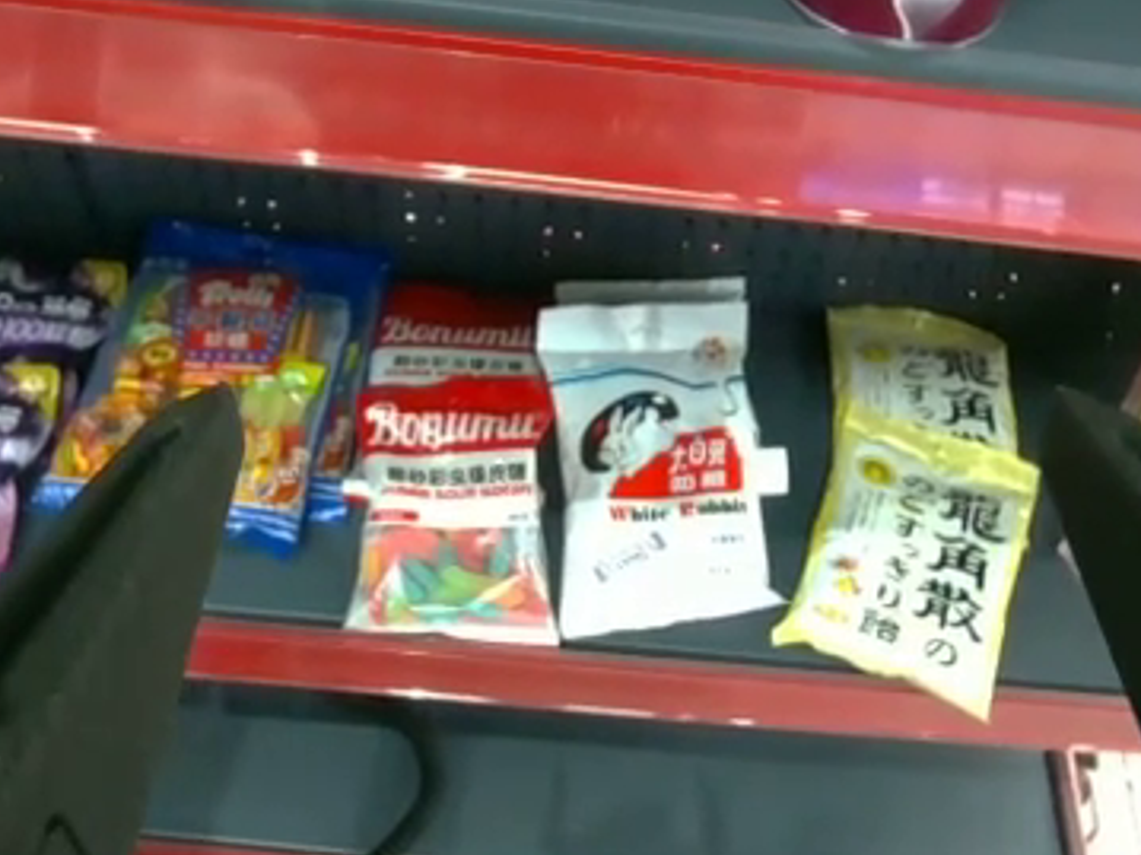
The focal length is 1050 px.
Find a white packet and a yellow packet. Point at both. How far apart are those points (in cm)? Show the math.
White packet: at (656, 459), depth ~ 66.0 cm
Yellow packet: at (926, 506), depth ~ 68.3 cm
Difference across the image ~ 18.1 cm
Depth difference = 68.3 - 66.0 = 2.3 cm
Straight-line distance = sqrt(difference across the image**2 + depth difference**2) = sqrt(18.1**2 + 2.3**2) = 18.2 cm
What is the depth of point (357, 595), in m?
0.635
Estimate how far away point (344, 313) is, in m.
0.718
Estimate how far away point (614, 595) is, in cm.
64.0
